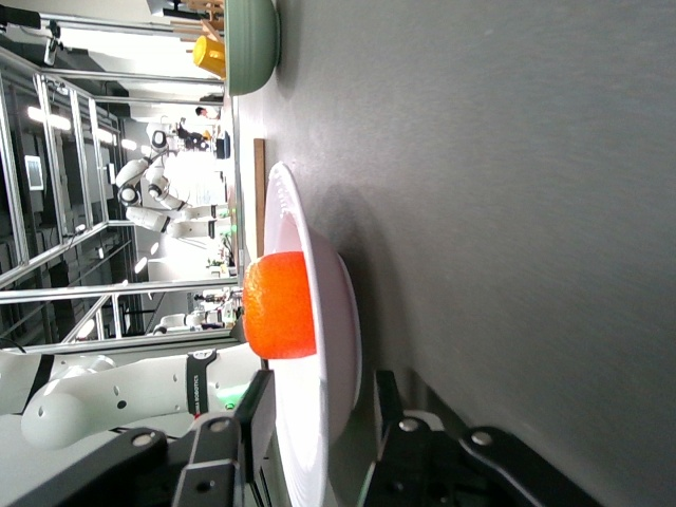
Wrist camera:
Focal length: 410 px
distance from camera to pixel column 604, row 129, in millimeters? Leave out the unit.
78
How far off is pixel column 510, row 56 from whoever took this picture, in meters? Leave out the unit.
0.101
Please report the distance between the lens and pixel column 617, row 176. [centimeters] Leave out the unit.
7.6
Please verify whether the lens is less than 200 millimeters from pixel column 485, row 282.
Yes
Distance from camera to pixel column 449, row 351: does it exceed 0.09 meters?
Yes
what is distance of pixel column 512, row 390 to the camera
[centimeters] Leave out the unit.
10.7
